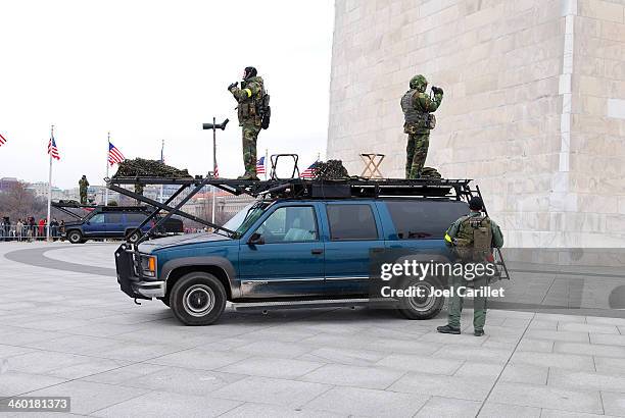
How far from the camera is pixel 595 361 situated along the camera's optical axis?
6.84 m

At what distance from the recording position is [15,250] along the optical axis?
2588 cm

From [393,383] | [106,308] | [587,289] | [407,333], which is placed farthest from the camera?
[587,289]

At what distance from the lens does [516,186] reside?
67.5 ft

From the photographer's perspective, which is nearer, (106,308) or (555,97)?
(106,308)

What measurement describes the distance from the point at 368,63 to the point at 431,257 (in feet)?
68.3

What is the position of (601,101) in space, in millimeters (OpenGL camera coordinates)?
(9284, 3467, -19375)

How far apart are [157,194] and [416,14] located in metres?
21.6

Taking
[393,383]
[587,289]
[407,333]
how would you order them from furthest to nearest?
[587,289], [407,333], [393,383]

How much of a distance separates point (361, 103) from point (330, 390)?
81.3 feet

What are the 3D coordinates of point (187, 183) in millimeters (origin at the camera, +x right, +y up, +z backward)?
(-1937, 403, -9320)

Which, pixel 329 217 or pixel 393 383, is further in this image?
pixel 329 217

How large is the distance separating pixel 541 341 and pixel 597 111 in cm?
1379

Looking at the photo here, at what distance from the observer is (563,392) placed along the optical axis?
5543 mm

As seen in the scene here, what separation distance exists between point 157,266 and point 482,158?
16265 millimetres

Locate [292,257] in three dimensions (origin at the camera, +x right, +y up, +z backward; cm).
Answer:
(-29, -70, -875)

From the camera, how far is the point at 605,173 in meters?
19.4

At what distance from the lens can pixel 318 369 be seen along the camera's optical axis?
618 centimetres

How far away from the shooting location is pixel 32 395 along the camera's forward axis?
5.06 m

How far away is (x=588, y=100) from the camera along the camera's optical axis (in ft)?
63.1

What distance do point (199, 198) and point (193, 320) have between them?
2255 inches

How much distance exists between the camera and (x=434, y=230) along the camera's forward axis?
9586mm

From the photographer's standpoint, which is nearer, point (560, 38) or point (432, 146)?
point (560, 38)
